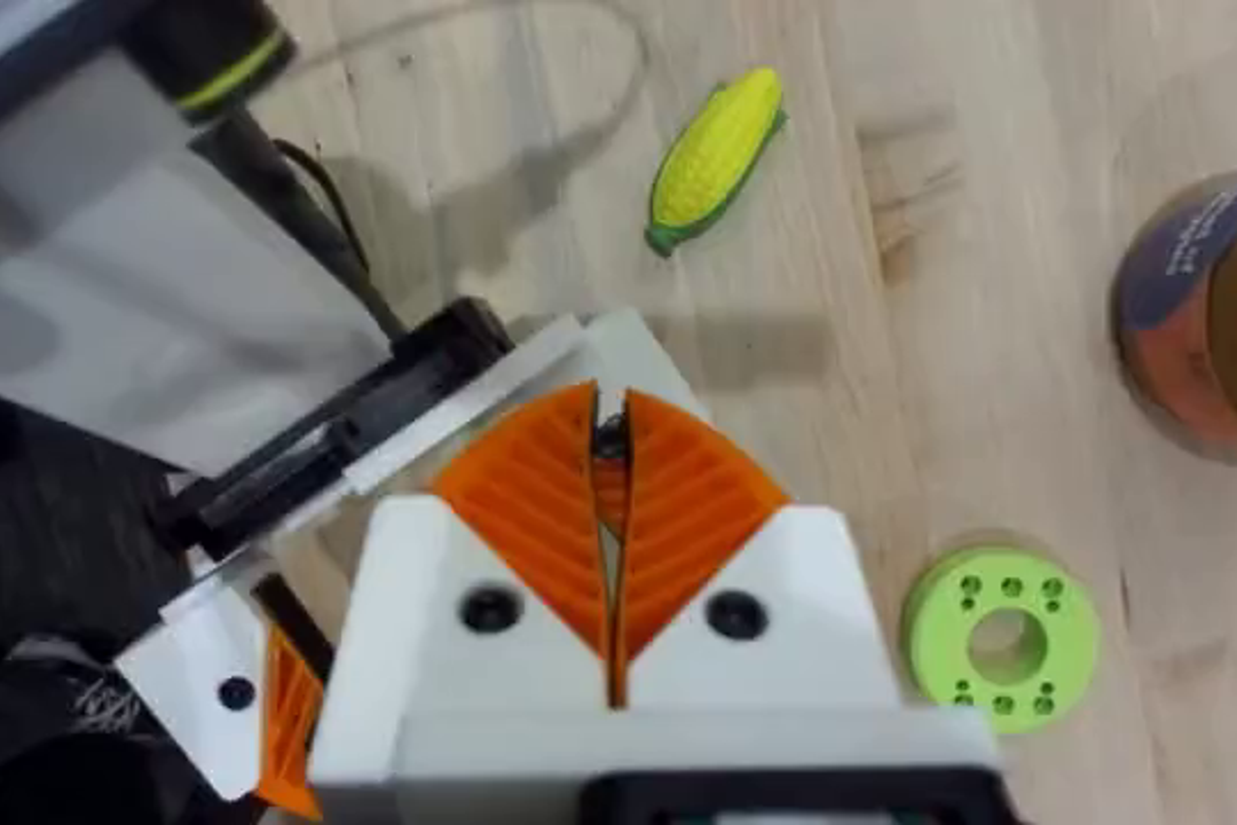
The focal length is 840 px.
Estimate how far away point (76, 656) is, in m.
1.230
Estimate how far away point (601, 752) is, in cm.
10.7
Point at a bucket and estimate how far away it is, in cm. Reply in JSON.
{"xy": [1233, 276], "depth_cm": 31.4}
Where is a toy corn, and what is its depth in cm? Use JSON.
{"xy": [718, 147], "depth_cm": 36.2}
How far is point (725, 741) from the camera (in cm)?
11.0
